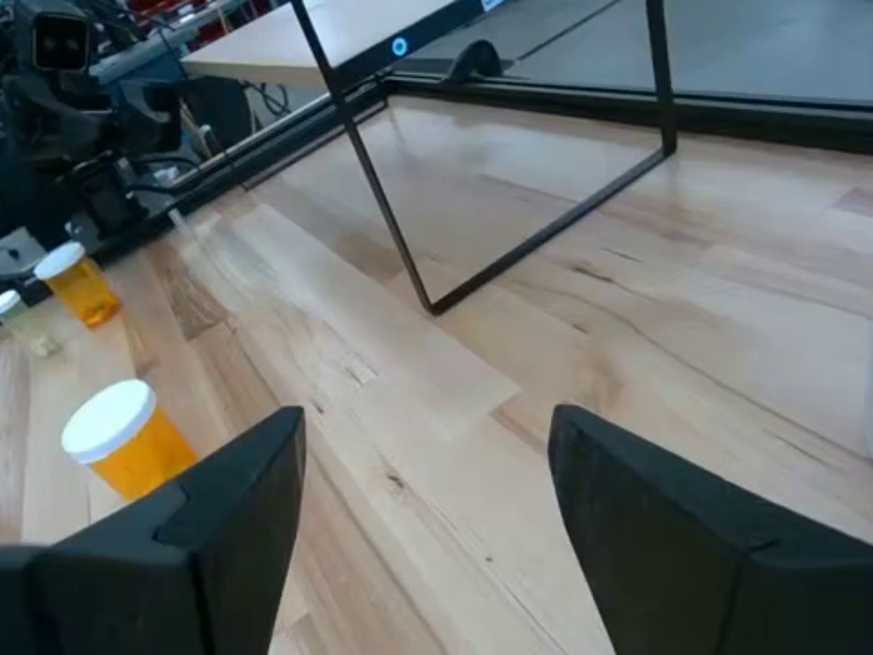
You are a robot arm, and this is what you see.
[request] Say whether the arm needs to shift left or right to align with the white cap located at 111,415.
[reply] Left
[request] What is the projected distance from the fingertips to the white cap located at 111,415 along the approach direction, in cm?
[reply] Approximately 14.1 cm
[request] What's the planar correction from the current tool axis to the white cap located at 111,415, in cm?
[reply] 13.1 cm left / 7.6 cm down
